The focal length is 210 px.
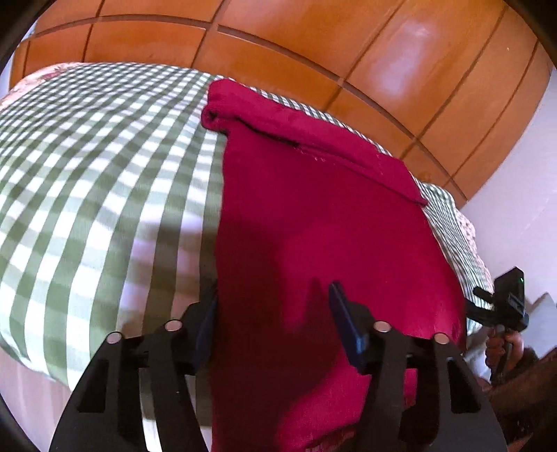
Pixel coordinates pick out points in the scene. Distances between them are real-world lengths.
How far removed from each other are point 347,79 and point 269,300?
63.5 centimetres

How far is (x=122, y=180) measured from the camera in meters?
0.125

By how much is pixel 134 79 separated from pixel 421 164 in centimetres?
101.0

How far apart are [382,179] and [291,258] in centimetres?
29.1

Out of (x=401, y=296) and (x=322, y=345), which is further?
(x=401, y=296)

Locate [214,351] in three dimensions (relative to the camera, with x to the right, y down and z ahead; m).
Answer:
(-0.034, 0.061, 0.095)

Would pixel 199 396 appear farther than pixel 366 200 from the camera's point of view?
No

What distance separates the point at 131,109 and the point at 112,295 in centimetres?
23.3

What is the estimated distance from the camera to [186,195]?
0.496 ft

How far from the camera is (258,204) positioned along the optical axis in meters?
0.176

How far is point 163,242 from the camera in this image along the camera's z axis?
11.9cm

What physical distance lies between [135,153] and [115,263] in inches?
4.32

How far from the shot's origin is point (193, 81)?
32.4cm

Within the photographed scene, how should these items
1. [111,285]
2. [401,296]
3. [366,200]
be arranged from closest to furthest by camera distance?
[111,285], [401,296], [366,200]

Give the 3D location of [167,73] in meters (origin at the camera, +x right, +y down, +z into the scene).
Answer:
(-0.236, -0.333, 0.312)

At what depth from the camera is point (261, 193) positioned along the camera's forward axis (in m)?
0.186

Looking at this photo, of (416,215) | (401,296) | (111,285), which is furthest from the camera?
(416,215)

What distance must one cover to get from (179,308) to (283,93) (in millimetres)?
600

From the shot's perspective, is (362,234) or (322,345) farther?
(362,234)

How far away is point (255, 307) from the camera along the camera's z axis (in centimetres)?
12.0

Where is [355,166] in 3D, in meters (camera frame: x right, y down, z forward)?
(0.123, -0.107, 0.327)

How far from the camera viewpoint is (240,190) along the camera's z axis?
0.592 ft

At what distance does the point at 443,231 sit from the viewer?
53.1cm
